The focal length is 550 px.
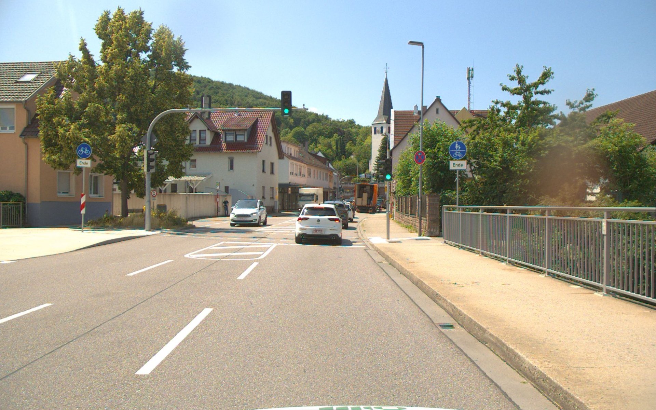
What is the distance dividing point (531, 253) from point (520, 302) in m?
4.15

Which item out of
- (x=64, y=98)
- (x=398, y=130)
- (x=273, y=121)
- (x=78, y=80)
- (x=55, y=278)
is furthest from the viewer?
(x=398, y=130)

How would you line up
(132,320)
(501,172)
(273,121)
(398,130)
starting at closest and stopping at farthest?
1. (132,320)
2. (501,172)
3. (273,121)
4. (398,130)

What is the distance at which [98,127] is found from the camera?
89.0ft

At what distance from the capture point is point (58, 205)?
3211 cm

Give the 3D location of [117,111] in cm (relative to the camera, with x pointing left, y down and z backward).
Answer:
(1049, -418, -2683)

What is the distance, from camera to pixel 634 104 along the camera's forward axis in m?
42.5

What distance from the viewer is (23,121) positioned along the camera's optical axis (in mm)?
30947

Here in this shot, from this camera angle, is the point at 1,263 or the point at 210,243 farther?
the point at 210,243

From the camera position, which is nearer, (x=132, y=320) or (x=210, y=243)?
(x=132, y=320)

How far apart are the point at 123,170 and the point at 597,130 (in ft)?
73.6

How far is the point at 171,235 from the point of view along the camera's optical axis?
74.2ft

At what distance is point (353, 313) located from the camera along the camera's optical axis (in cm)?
777

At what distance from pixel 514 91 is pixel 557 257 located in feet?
52.5

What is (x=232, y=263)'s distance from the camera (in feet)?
44.4

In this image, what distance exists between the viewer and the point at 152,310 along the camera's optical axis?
760cm

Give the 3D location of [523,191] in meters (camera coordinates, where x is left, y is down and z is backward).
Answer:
(-8.03, -0.40, -23.27)

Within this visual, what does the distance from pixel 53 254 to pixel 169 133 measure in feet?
46.3

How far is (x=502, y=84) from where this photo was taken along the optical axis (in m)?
25.3

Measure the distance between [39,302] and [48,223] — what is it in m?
26.2

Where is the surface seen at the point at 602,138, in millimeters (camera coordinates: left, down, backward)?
(-11029, -2464, -22640)

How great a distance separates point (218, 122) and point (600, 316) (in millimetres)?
62264

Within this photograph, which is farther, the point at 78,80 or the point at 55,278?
the point at 78,80
